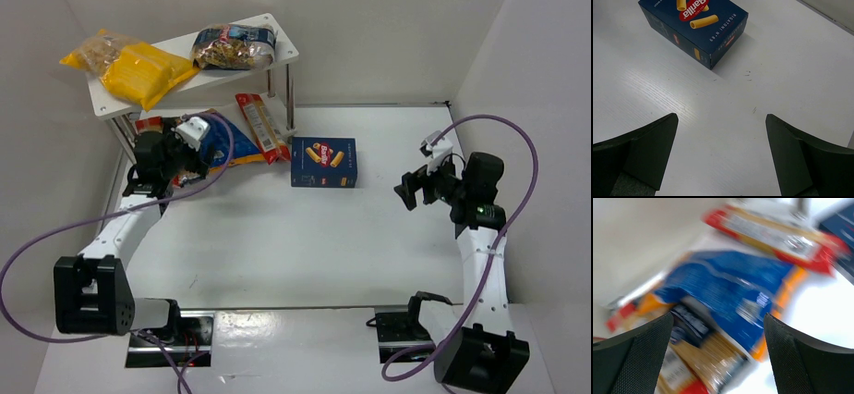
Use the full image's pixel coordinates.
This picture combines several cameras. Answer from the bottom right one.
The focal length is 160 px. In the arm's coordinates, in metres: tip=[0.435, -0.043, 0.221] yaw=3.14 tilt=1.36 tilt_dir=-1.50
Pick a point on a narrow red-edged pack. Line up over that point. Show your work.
Narrow red-edged pack: at (776, 234)
Where the gripper would land: (736, 333)
Error right in the picture ≈ 0.076 m
Error up in the picture ≈ 0.182 m
Picture right, in the arm's axes = (cos(yaw), sin(yaw)) = (cos(3.14), sin(3.14)) = (-1.000, 0.002)
Picture up, in the arm's axes = (-sin(yaw), cos(yaw)) = (-0.002, -1.000)
Move = error right · picture right + error up · picture up = 0.076 · (-1.000, 0.002) + 0.182 · (-0.002, -1.000) = (-0.076, -0.182) m
Target = tip + move = (0.435, -0.043) + (-0.076, -0.182) = (0.359, -0.225) m
Distance to move = √((-0.076)² + (-0.182)²) = 0.197 m
Lined up to begin with (within 0.02 m)? 0.197 ≥ 0.02, so no
